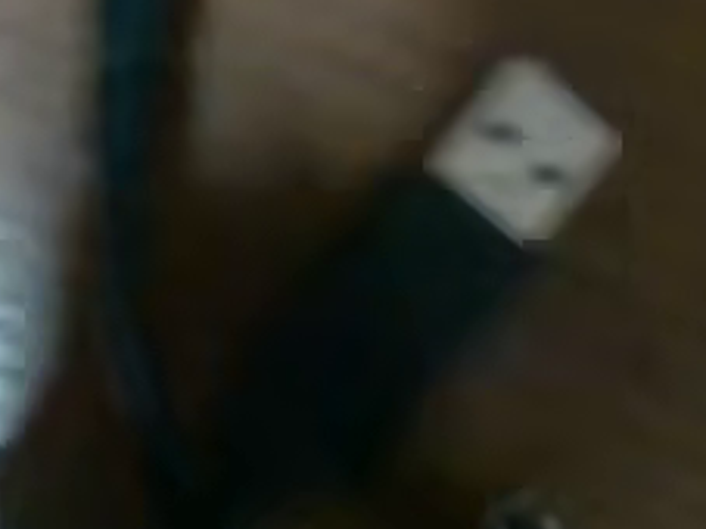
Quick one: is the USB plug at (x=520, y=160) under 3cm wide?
Yes
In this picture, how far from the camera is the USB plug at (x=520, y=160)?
About 3.8in
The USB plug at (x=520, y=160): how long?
About 2.0in
